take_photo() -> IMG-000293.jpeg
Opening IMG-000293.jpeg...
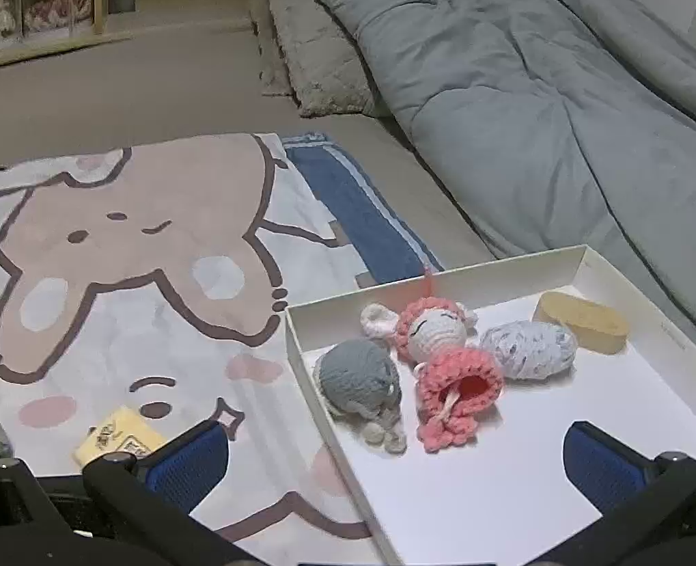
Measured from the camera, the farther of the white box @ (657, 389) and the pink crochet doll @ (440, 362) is the white box.
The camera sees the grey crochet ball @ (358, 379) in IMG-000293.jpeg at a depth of 32.7 centimeters.
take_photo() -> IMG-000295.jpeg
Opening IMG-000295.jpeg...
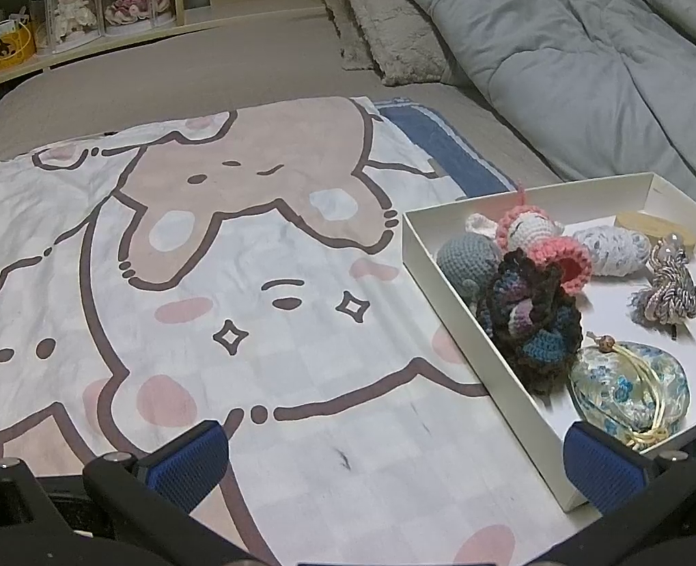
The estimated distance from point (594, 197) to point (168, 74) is 76.9 centimeters.
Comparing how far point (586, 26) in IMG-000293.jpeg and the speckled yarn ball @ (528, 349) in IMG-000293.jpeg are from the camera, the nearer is the speckled yarn ball @ (528, 349) in IMG-000293.jpeg.
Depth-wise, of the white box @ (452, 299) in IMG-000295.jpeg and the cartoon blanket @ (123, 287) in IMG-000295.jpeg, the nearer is the white box.
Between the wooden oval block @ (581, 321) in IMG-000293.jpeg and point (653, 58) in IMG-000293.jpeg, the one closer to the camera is the wooden oval block @ (581, 321) in IMG-000293.jpeg.
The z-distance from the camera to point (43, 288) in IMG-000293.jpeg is 41.1 centimeters.
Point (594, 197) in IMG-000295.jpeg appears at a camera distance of 48.5 centimeters.
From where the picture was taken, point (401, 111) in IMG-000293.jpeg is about 69.6 centimeters away.
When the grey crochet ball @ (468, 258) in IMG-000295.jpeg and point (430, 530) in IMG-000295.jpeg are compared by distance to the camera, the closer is point (430, 530) in IMG-000295.jpeg.
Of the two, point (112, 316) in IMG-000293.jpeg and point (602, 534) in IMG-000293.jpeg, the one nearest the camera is point (602, 534) in IMG-000293.jpeg.
